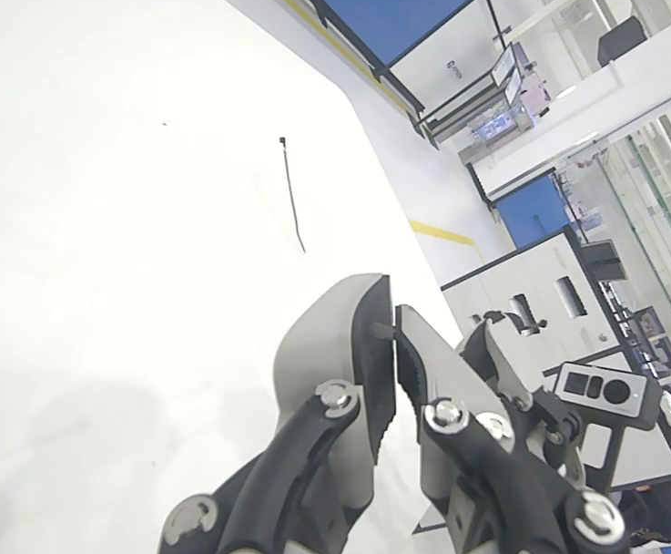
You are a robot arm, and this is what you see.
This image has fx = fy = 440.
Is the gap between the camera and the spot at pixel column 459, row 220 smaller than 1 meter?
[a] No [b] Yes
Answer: a
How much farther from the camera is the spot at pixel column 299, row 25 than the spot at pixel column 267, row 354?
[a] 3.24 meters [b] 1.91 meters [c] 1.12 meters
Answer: b
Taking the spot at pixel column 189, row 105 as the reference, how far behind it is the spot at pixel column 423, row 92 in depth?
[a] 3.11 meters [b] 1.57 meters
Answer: a
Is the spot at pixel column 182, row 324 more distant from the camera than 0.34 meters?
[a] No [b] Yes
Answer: a
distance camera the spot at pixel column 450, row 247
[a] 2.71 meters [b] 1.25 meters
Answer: a
